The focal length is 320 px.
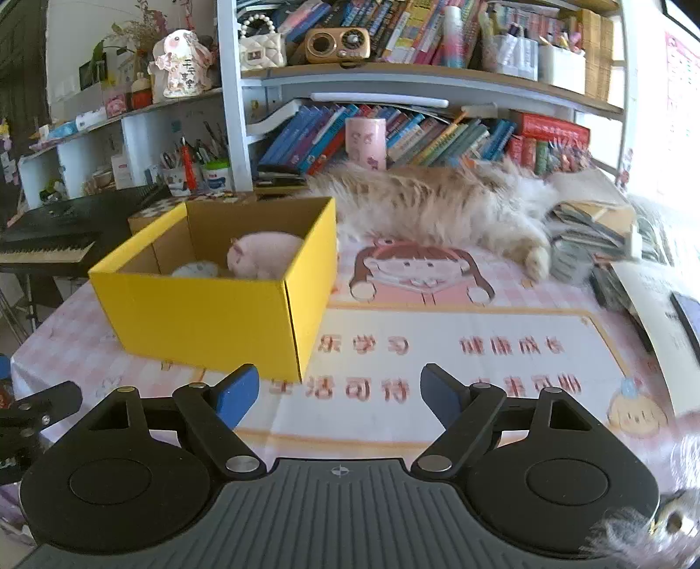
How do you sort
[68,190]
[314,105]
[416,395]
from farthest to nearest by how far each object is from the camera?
[68,190] → [314,105] → [416,395]

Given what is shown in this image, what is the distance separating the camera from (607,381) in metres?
0.27

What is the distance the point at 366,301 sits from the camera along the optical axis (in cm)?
41.8

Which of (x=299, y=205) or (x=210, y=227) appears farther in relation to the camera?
(x=210, y=227)

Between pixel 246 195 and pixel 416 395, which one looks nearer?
pixel 416 395

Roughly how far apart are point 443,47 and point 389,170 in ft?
1.09

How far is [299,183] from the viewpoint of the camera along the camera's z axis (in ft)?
2.45

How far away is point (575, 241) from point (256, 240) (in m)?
0.54

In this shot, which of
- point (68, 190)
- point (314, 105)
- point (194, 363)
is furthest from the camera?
point (68, 190)

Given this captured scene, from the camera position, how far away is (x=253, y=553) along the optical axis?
0.04 meters

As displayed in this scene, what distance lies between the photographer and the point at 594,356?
0.991 feet

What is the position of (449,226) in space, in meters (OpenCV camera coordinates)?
(0.184, -0.107, 0.511)

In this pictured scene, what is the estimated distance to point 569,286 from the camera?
431 millimetres

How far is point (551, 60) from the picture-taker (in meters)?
0.44

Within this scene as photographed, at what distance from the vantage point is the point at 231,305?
0.855 ft

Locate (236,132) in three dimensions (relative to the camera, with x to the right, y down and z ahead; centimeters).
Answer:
(-22.7, -35.7, 65.3)

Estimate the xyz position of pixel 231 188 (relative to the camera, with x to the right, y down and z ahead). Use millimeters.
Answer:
(-280, -270, 806)

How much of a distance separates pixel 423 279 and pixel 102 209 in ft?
2.82

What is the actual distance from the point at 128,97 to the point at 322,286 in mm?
870

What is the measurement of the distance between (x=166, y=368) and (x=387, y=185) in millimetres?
434

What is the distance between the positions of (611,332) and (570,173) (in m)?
0.44

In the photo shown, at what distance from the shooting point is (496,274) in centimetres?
46.5

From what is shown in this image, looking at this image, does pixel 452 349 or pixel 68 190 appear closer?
pixel 452 349
